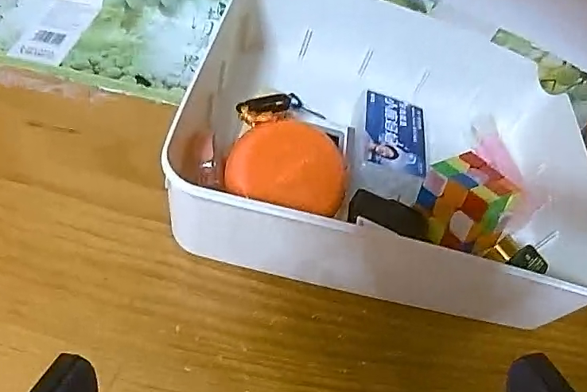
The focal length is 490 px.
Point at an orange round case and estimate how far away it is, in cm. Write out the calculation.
Position in the image: (285, 171)
Opposite edges: (229, 148), (346, 178)
Apparent size = sqrt((346 - 229)^2 + (178 - 148)^2) = 121 px
True size ≈ 7.3 cm
Distance = focal length * true size / apparent size = 490 * 7.3 / 121 = 29.6 cm
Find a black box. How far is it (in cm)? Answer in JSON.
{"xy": [388, 214], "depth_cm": 33.2}
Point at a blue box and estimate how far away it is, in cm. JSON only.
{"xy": [395, 140], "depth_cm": 36.4}
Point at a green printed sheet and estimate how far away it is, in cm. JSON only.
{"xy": [104, 5], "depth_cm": 41.7}
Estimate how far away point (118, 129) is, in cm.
34.9
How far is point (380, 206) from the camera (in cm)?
33.3
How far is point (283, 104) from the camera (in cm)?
33.5
